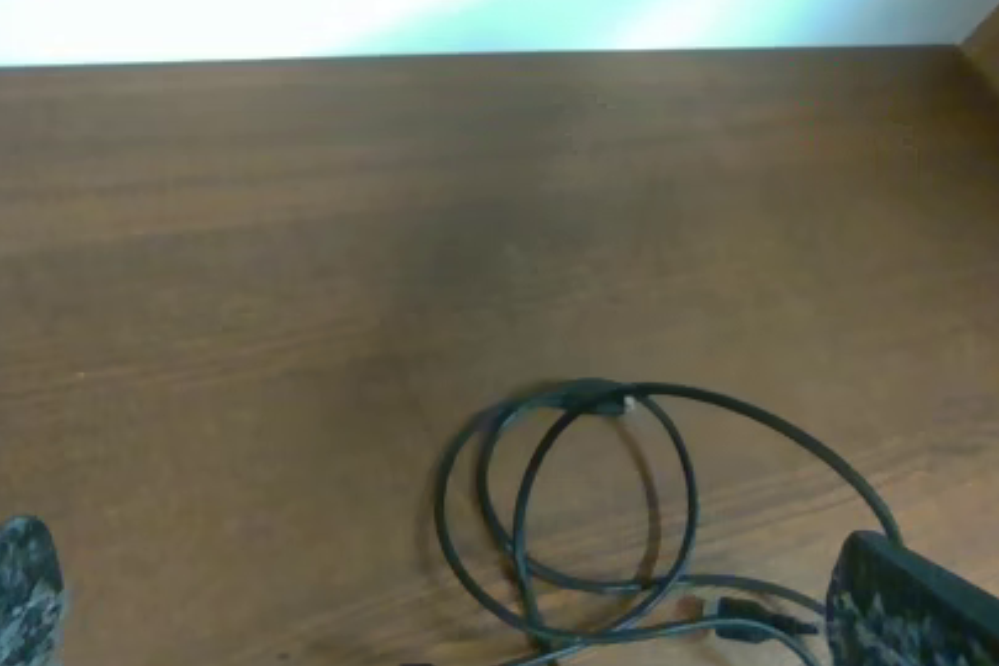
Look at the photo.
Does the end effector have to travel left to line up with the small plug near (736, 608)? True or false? false
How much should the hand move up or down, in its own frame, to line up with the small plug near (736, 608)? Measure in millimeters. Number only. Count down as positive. +285
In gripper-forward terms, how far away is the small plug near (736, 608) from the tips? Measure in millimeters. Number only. 249
